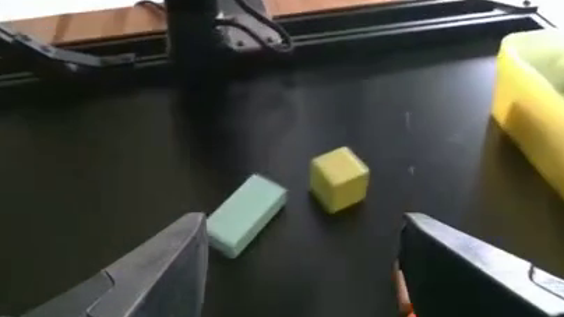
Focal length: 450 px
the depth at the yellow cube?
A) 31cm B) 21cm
A) 31cm
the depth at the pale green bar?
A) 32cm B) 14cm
A) 32cm
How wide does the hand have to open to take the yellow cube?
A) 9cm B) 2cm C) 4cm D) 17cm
C) 4cm
